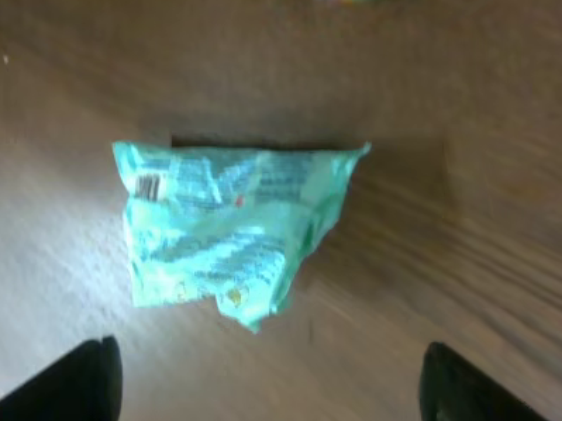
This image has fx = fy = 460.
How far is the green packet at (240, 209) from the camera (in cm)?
18.5
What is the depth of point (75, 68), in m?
0.27
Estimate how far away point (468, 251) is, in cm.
16.5
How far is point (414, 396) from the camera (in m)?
0.18
